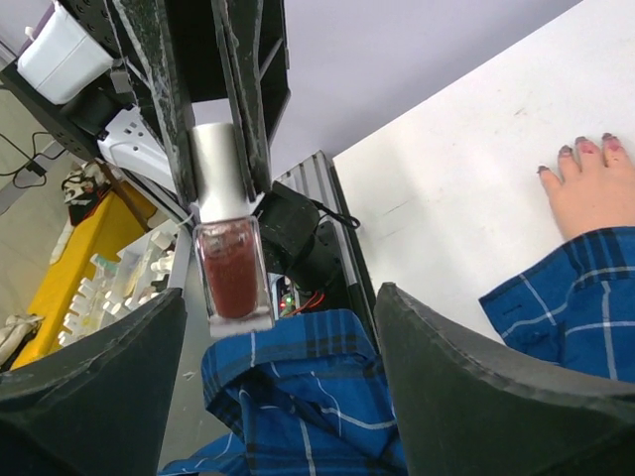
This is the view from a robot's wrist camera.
- Would moving the gripper 0.85 in in its pointing direction leave it still before the cap? (Y/N)
- N
- Would moving the gripper 1 in in its pointing direction leave it still before the cloth near (x=296, y=384)? (Y/N)
- Y
- Would moving the gripper 2 in in its pointing direction leave it still before the plaid sleeve near (x=587, y=311)? (Y/N)
- Y
- For the plaid sleeve near (x=587, y=311), what's the left/right correction for the gripper?
- Probably 9 in right.
- The cap sits on which side of the fingers, left or right?
- Easy: left.
- Robot, is the polish bottle under 0.6 in from your finger tips? (Y/N)
- N
